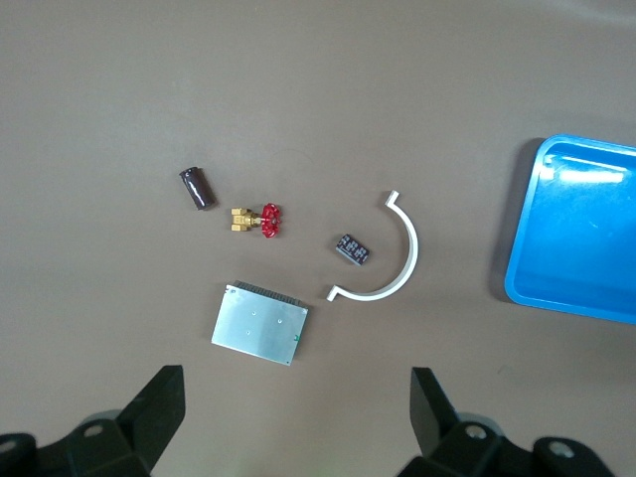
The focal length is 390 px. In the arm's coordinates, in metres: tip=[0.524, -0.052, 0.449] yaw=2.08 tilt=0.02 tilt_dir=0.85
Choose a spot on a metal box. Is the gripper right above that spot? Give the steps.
Metal box: at (261, 324)
Where the gripper would land: (313, 251)
Gap right in the image ≈ -0.081 m
Gap up in the image ≈ -0.108 m
Image right, in the arm's axes = (cos(yaw), sin(yaw)) = (cos(2.08), sin(2.08)) = (-0.487, 0.873)
Image up, in the arm's axes = (-sin(yaw), cos(yaw)) = (-0.873, -0.487)
Move = gap right × image right + gap up × image up = -0.081 × (-0.487, 0.873) + (-0.108) × (-0.873, -0.487) = (0.134, -0.018) m
Goal = tip + move = (0.524, -0.052) + (0.134, -0.018) = (0.658, -0.070) m
Length of the move = √(0.134² + (-0.018)²) = 0.135 m
Lined up (within 0.02 m)? 0.135 ≥ 0.02, so no
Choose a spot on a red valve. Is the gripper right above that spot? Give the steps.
Red valve: at (265, 218)
Where the gripper would land: (313, 251)
Gap right in the image ≈ -0.068 m
Gap up in the image ≈ 0.056 m
Image right, in the arm's axes = (cos(yaw), sin(yaw)) = (cos(2.08), sin(2.08)) = (-0.487, 0.873)
Image up, in the arm's axes = (-sin(yaw), cos(yaw)) = (-0.873, -0.487)
Move = gap right × image right + gap up × image up = -0.068 × (-0.487, 0.873) + 0.056 × (-0.873, -0.487) = (-0.016, -0.087) m
Goal = tip + move = (0.524, -0.052) + (-0.016, -0.087) = (0.508, -0.139) m
Length of the move = √((-0.016)² + (-0.087)²) = 0.088 m
Lined up (within 0.02 m)? 0.088 ≥ 0.02, so no
